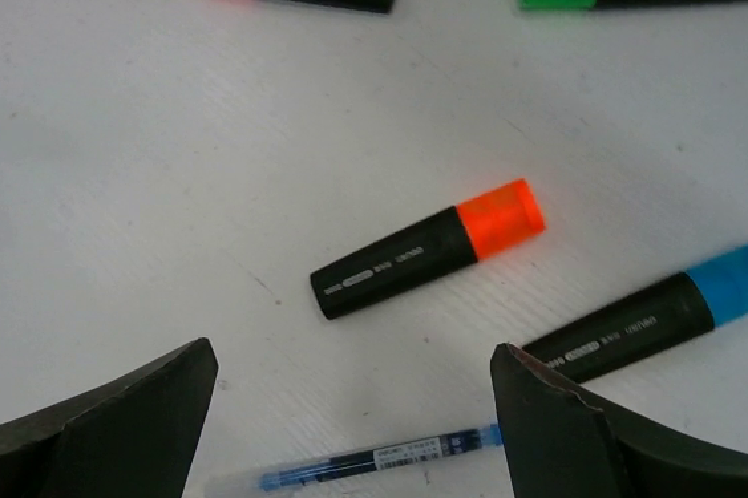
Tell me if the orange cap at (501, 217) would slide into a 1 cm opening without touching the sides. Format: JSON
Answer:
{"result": false}
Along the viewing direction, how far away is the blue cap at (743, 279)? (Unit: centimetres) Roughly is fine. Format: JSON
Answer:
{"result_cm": 20}
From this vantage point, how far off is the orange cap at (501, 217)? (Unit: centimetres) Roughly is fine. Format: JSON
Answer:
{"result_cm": 22}
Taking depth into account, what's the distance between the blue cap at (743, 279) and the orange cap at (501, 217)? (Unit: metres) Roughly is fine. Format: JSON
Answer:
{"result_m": 0.10}
